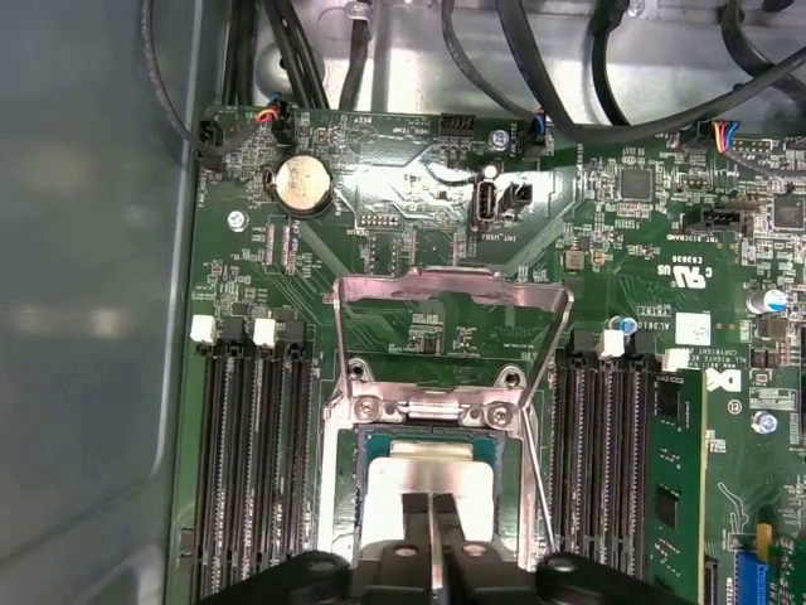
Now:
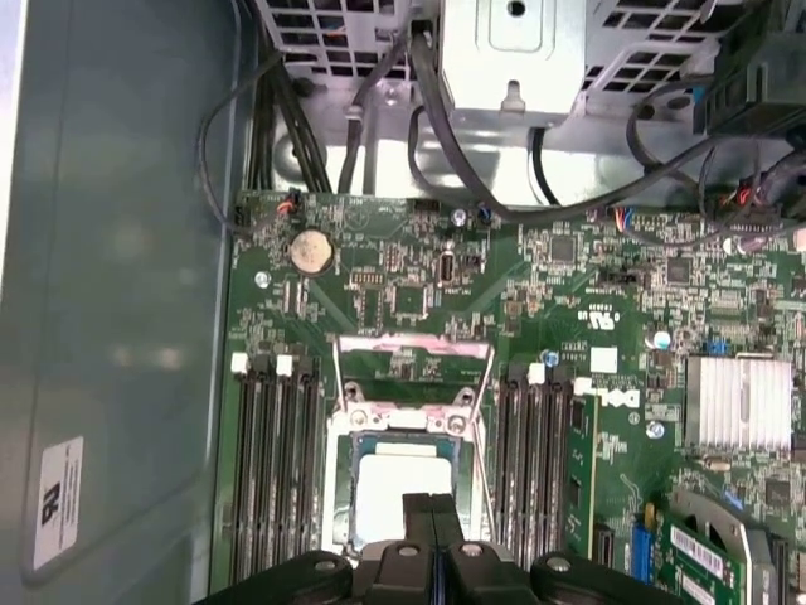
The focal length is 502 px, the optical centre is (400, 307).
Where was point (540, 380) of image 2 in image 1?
[618, 351]
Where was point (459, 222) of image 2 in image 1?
[499, 146]
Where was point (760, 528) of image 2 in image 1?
out of view
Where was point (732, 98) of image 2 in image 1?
out of view
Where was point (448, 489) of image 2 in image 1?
[489, 503]
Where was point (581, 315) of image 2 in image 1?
[662, 270]
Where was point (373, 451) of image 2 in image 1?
[386, 452]
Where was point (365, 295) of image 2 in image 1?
[376, 242]
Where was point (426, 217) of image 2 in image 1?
[456, 140]
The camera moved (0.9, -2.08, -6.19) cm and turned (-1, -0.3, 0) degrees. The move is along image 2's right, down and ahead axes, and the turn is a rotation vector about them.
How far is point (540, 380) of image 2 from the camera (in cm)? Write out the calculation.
Match in image 1: (618, 351)
Lens distortion: small
With the camera's turn undone = (618, 351) rotated by (1, 0.3, 0) degrees = (621, 342)
Disparity in x = 621 - 540 = 81 px
Pixels from centre = 621 - 400 = 221 px
Depth = (focal length × move right - pixels from centre × move ahead) / disparity = (502 × 0.9 - 221 × (-6.19)) / 81 = (451.8 - (-1367.99)) / 81 = 1819.79 / 81 = 22.5 cm
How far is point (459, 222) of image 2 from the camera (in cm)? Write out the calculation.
Match in image 1: (499, 146)
Lens distortion: small
With the camera's turn undone = (499, 146) rotated by (1, 0.3, 0) degrees = (502, 136)
Disparity in y = 136 - 222 = -86 px
Pixels from centre = 136 - 307 = -171 px
Depth = (focal length × move down - pixels from centre × move ahead) / disparity = (502 × (-2.08) - (-171) × (-6.19)) / (-86) = (-1044.16 - 1058.49) / (-86) = -2102.65 / (-86) = 24.4 cm
